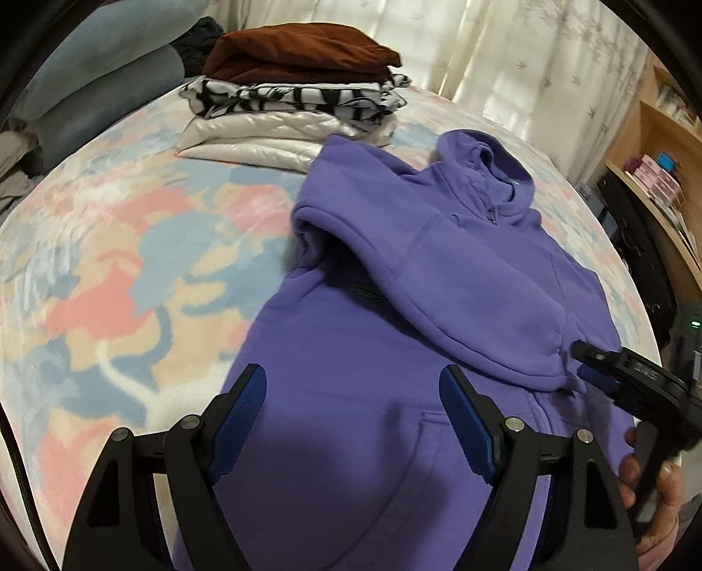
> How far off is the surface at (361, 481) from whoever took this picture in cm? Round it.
The depth is 12 cm.
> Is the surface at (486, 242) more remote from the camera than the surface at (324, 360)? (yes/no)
yes
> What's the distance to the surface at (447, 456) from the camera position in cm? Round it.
I'd estimate 14 cm.
